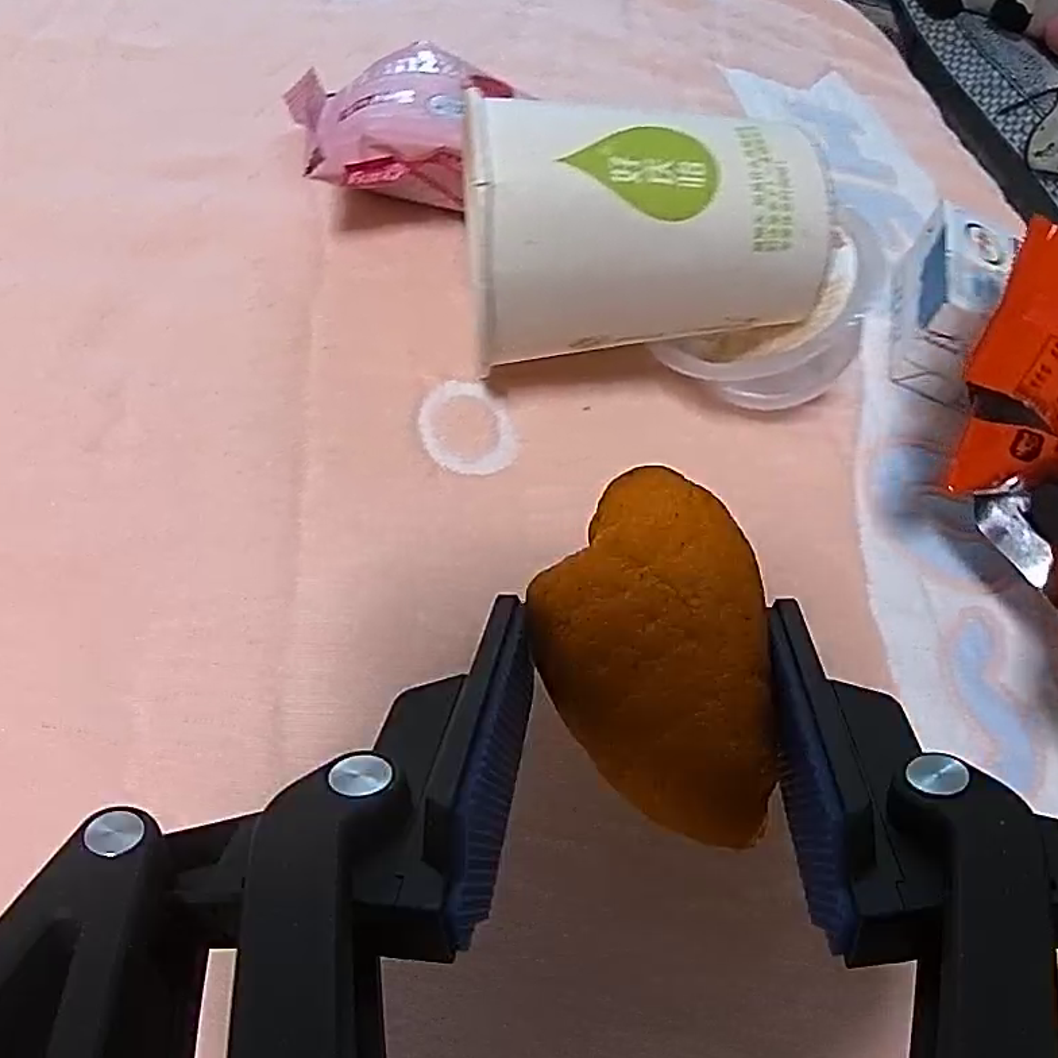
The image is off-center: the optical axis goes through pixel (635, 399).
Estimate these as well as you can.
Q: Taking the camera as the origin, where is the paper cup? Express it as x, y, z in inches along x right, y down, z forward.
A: (-0.2, -1.5, 6.7)
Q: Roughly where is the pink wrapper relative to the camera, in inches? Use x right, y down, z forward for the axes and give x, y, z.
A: (-2.7, -3.1, 8.5)
